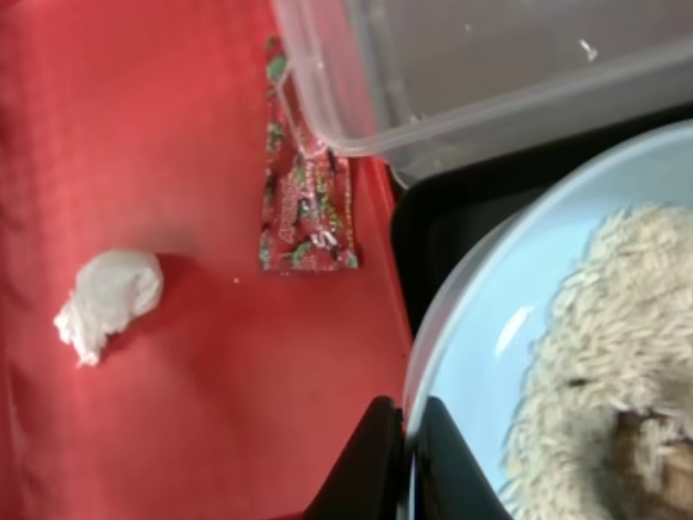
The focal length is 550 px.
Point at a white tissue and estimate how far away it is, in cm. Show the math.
Location: (118, 279)
Opposite edges: (79, 272), (129, 321)
Size in the image = sqrt((129 - 79)^2 + (321 - 272)^2) = 70 px
Physical size ≈ 3.9 cm
Depth = focal length * physical size / size in the image = 550 * 3.9 / 70 = 30.6 cm
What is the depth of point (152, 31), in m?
0.36
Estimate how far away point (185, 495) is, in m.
0.31
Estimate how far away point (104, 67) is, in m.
0.37
